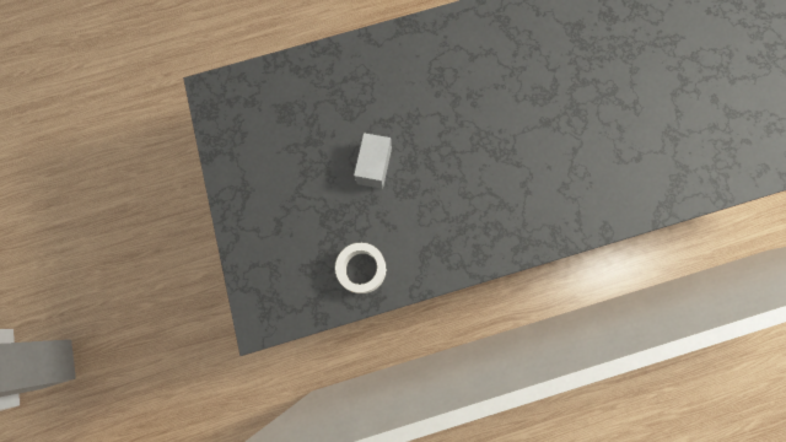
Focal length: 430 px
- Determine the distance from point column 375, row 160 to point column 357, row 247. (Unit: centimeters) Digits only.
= 20.3
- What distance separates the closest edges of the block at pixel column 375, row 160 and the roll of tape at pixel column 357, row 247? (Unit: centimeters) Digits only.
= 14.5
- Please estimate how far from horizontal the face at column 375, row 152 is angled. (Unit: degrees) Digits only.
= 0
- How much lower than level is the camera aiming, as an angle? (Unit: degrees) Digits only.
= 77
